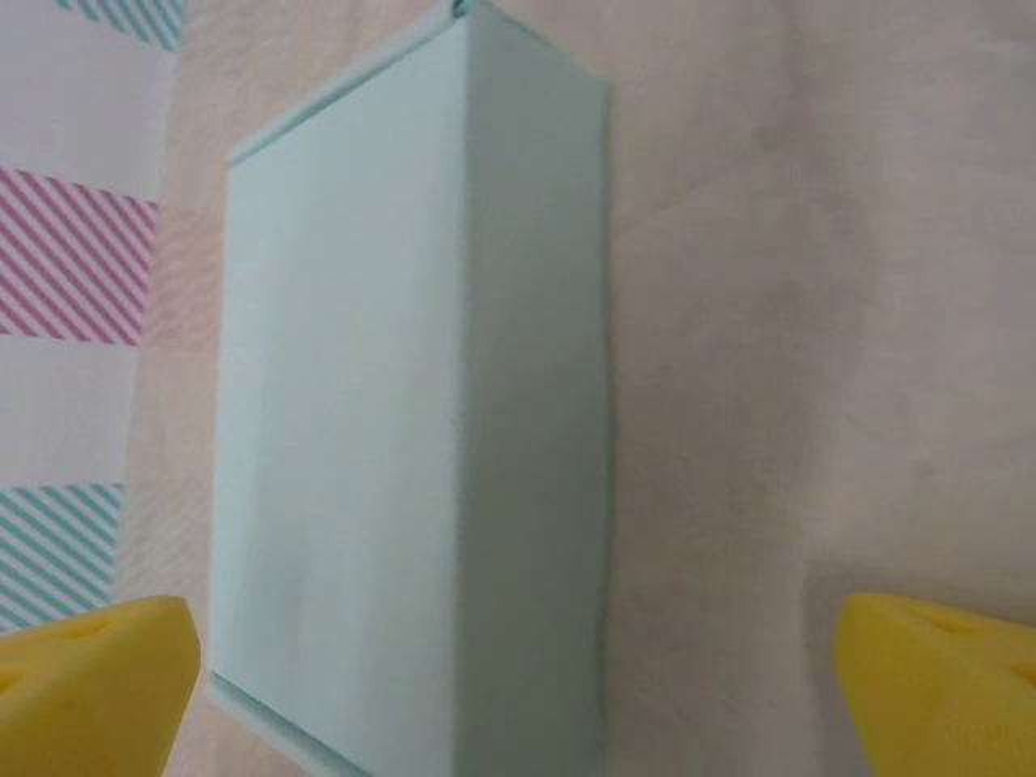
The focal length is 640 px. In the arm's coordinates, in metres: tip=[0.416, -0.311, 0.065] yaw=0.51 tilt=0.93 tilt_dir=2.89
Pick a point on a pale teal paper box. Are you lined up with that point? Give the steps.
Pale teal paper box: pixel (411, 505)
Where the gripper would land if lowered straight down: (669, 591)
Gap right in the picture ≈ -0.026 m
Gap up in the picture ≈ 0.017 m
Picture right, in the arm's axes = (cos(yaw), sin(yaw)) = (cos(0.51), sin(0.51)) = (0.873, 0.488)
Picture up, in the arm's axes = (-sin(yaw), cos(yaw)) = (-0.488, 0.873)
Move = gap right × picture right + gap up × picture up = -0.026 × (0.873, 0.488) + 0.017 × (-0.488, 0.873) = (-0.031, 0.002) m
Goal = tip + move = (0.416, -0.311) + (-0.031, 0.002) = (0.385, -0.309) m
Length of the move = √((-0.031)² + 0.002²) = 0.031 m
Lined up (within 0.02 m)? 0.031 ≥ 0.02, so no
